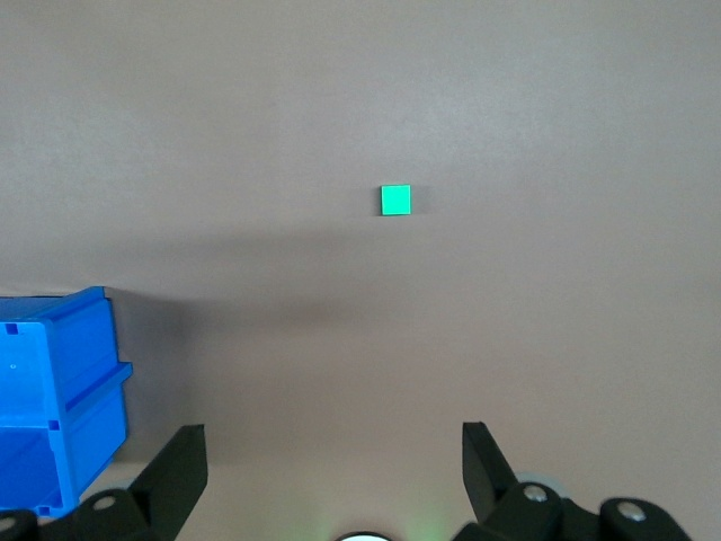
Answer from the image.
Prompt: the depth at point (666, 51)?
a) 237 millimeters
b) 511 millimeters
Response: b

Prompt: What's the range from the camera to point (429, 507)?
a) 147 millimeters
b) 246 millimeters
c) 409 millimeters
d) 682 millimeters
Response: d

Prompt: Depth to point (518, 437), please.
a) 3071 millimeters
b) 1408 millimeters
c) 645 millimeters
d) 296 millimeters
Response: c

